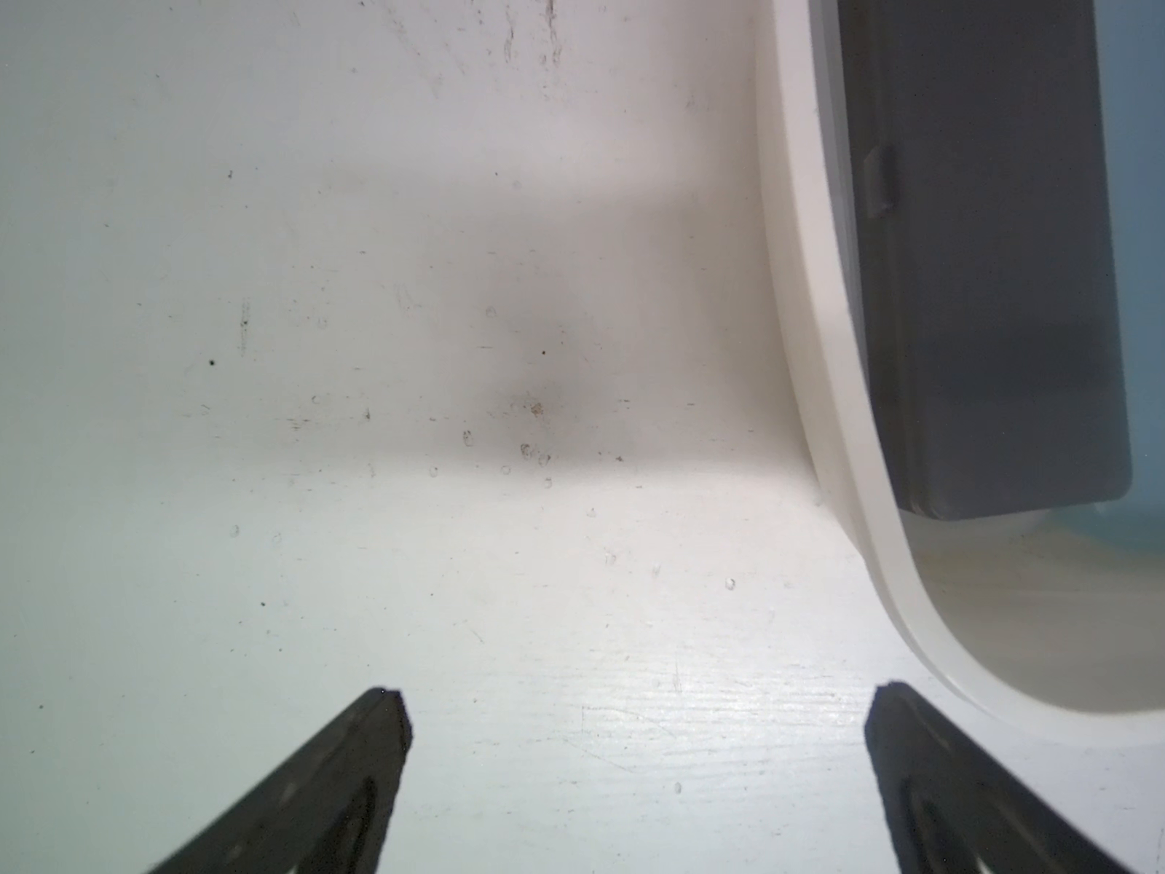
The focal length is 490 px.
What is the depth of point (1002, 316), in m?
0.150
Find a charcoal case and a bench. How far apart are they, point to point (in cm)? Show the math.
Charcoal case: at (994, 303), depth ≈ 15.0 cm
Bench: at (329, 303), depth ≈ 17.9 cm
Difference in the image plane ≈ 22.3 cm
Depth difference = 17.9 − 15.0 = 2.9 cm
Distance = √(difference in the image plane² + depth difference²) = √(22.3² + 2.9²) = 22.5 cm
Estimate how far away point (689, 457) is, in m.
0.189
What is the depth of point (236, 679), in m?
0.177
